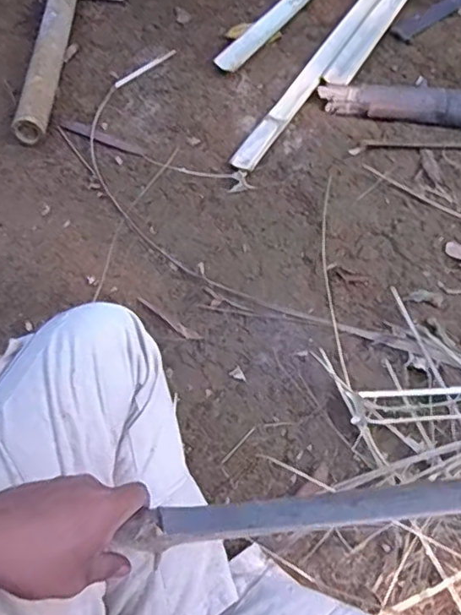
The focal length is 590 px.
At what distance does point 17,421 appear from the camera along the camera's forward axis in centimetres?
53.5

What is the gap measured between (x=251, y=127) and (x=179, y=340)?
463mm

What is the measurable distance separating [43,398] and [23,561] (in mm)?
191

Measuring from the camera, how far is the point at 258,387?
2.739ft

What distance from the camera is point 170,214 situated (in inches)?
39.21

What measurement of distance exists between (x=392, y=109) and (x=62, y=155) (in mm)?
619

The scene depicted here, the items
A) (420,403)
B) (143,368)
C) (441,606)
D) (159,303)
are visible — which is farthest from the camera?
(159,303)

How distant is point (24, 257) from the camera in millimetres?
951

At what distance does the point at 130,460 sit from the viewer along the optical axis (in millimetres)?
573

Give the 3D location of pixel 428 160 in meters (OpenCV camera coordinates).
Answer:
(0.355, -0.263, 1.038)

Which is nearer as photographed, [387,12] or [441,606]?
[441,606]

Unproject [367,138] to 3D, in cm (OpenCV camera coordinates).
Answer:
(25.5, -31.5, 107.7)

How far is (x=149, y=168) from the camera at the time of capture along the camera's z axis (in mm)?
1055

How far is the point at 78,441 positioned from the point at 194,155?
0.663 m

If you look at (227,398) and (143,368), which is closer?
(143,368)

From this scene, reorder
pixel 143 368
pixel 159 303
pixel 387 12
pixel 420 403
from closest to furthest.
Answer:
pixel 143 368, pixel 420 403, pixel 159 303, pixel 387 12

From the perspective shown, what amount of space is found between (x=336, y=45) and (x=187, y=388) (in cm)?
80.2

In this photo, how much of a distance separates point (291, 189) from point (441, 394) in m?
0.428

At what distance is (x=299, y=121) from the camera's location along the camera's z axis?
3.617 ft

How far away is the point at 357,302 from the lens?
90.0cm

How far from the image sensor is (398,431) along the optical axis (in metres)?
0.783

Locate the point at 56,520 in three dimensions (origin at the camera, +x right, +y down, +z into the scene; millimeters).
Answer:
(-112, 137, 389)
